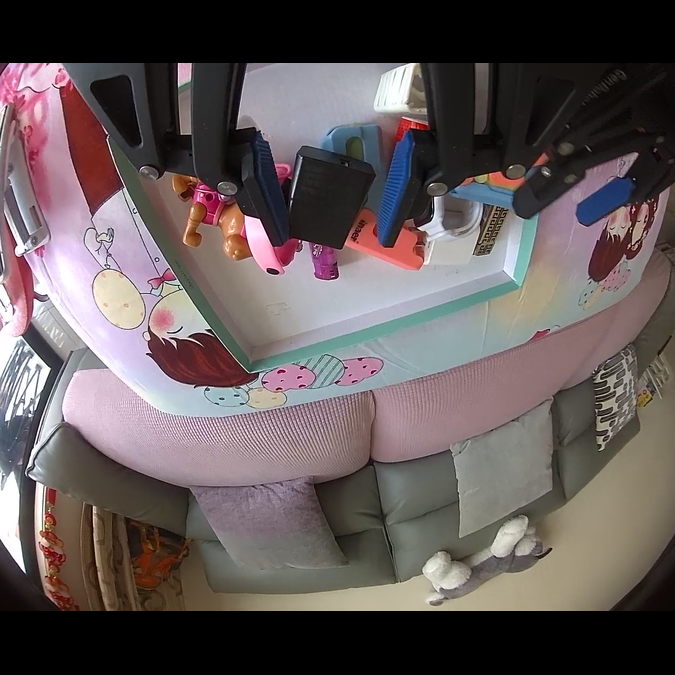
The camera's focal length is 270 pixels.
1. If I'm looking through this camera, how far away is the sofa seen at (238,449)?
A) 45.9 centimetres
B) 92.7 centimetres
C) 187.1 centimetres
A
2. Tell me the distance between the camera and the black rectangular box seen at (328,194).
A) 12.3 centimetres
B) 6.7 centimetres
A
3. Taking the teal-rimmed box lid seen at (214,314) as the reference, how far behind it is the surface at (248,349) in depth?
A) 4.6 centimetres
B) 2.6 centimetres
A
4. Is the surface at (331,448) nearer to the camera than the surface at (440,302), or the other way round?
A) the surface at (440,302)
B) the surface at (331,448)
A
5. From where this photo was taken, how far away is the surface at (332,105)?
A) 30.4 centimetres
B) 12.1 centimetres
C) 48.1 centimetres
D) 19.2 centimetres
B
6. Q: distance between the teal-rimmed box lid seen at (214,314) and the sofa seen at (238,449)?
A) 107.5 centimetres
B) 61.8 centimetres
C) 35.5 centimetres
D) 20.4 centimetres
C
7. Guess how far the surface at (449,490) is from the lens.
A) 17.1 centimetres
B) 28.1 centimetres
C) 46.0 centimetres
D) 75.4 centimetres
D
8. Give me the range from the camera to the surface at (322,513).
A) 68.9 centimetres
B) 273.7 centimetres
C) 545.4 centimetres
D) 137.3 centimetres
A
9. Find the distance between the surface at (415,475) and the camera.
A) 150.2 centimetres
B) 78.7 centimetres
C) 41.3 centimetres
B
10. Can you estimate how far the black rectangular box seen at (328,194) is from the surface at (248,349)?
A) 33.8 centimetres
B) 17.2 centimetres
B
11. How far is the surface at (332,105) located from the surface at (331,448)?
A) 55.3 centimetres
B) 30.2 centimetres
A
